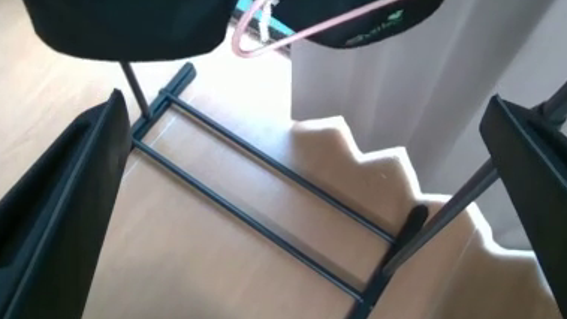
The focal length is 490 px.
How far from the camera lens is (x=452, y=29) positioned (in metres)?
0.774

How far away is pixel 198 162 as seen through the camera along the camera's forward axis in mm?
1294

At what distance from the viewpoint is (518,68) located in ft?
2.413

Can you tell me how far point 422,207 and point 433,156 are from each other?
17.9 centimetres

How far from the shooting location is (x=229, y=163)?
1.291 m

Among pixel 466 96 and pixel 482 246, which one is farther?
pixel 482 246

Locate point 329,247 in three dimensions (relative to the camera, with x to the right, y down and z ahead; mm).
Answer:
(116, 219, 1218)

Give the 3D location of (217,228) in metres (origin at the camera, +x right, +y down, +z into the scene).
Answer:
(-0.166, 0.175, 1.234)

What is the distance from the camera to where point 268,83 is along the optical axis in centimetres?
136.0

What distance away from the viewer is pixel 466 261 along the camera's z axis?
120.4cm

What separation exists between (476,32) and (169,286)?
881 millimetres

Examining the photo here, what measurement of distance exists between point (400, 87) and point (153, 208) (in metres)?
0.690

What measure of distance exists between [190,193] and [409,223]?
1.847 ft

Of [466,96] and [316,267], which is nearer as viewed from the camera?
[466,96]

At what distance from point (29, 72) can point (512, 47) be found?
127.5 centimetres

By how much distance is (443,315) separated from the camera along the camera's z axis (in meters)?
1.163

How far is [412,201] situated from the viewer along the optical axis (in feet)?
4.118

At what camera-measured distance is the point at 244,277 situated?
3.910 ft

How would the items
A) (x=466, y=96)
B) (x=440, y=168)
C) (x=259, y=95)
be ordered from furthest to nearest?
1. (x=259, y=95)
2. (x=440, y=168)
3. (x=466, y=96)

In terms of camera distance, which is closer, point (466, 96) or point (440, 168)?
point (466, 96)

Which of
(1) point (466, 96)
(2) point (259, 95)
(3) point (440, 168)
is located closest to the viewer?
(1) point (466, 96)

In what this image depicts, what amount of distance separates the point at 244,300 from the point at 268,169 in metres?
0.334

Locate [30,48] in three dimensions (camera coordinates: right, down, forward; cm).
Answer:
(-75.9, -33.3, 141.4)
